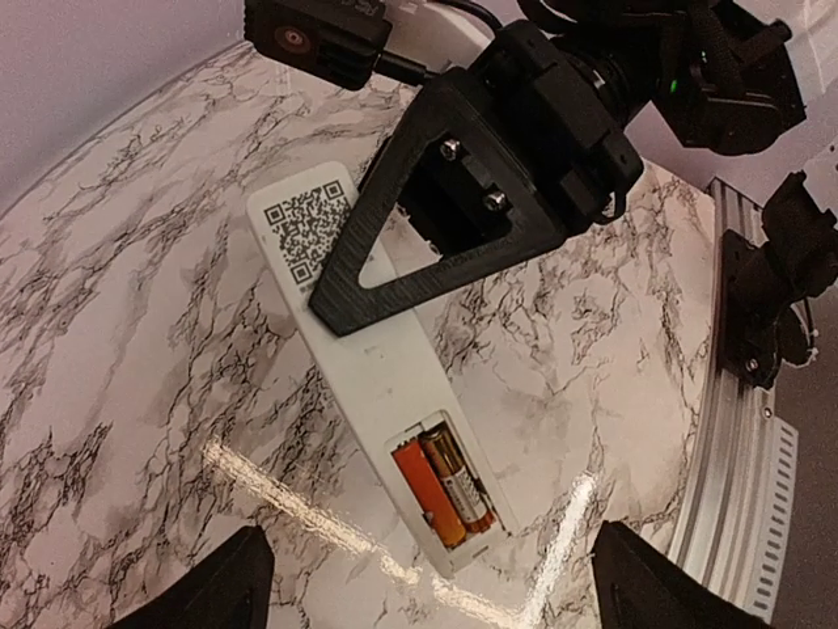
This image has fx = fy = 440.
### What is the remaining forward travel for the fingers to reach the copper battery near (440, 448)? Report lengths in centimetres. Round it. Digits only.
5

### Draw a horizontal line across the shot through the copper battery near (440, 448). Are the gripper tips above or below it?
below

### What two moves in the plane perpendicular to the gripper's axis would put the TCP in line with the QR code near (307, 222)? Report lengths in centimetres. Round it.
4 to the left; 6 up

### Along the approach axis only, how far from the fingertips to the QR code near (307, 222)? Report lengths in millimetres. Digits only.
66

